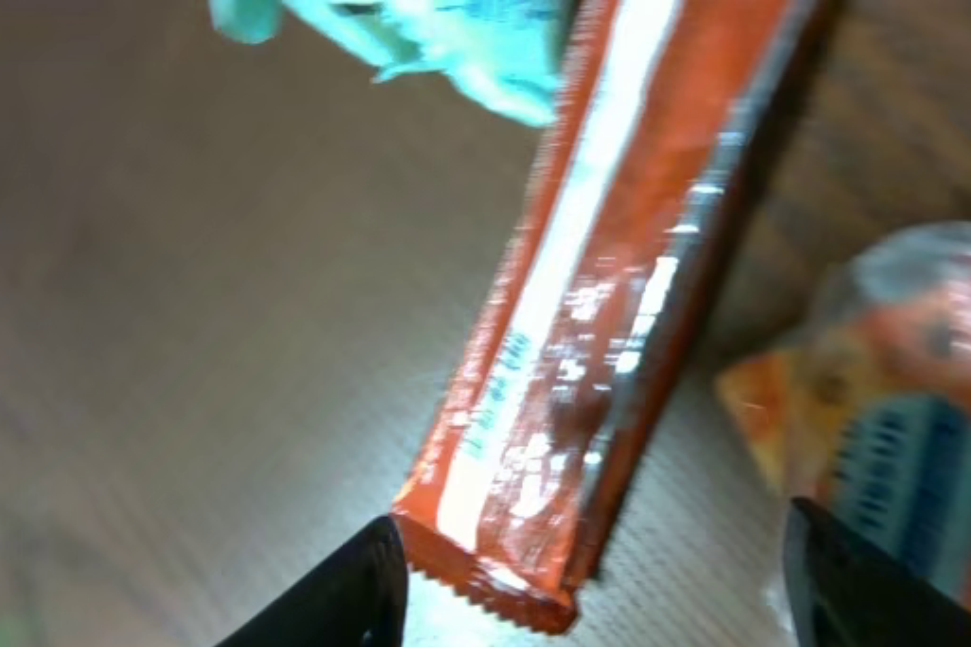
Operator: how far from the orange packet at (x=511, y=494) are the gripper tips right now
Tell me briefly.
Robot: About 0.034m.
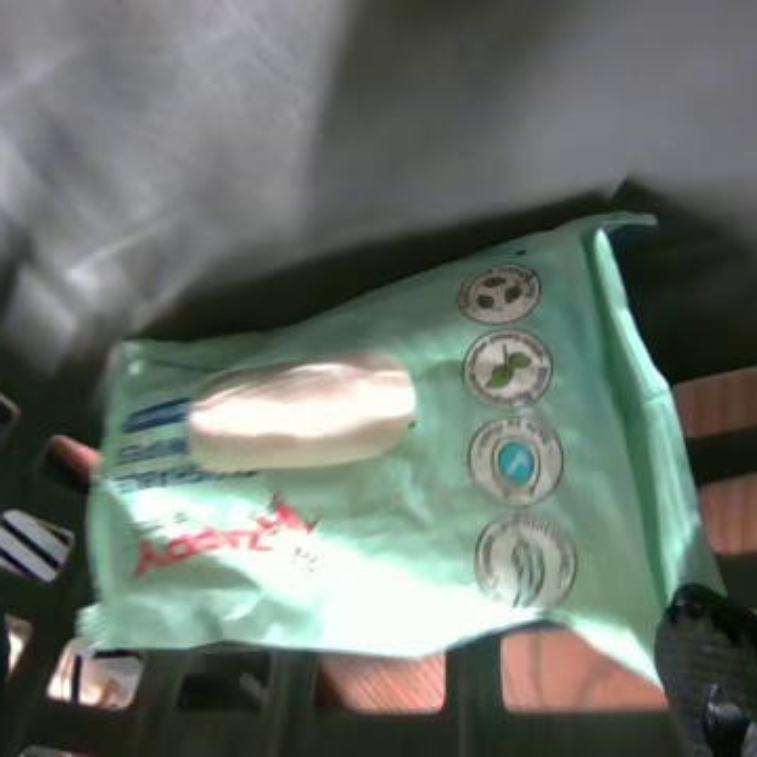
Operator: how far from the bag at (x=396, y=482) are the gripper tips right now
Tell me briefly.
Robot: About 0.026m.
